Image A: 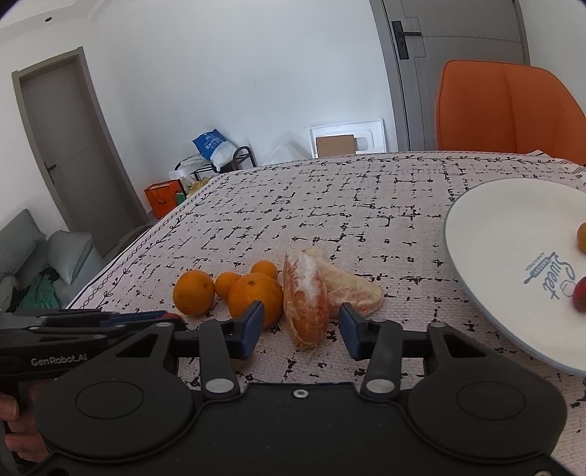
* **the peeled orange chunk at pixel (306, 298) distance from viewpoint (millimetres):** 160
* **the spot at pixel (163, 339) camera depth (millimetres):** 76
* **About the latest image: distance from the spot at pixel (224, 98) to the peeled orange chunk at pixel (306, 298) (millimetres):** 1940
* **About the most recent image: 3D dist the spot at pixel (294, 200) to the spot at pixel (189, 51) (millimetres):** 1942
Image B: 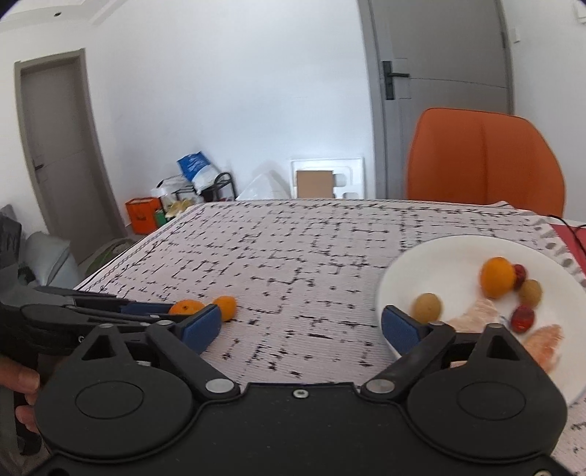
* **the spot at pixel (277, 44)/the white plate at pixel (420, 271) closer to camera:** white plate at pixel (420, 271)
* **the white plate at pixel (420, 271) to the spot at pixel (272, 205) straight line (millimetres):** 316
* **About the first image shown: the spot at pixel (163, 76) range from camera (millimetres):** 1686
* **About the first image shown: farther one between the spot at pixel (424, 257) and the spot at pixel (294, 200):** spot at pixel (294, 200)
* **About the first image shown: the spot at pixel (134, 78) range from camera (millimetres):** 1749
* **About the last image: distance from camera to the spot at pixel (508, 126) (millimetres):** 537
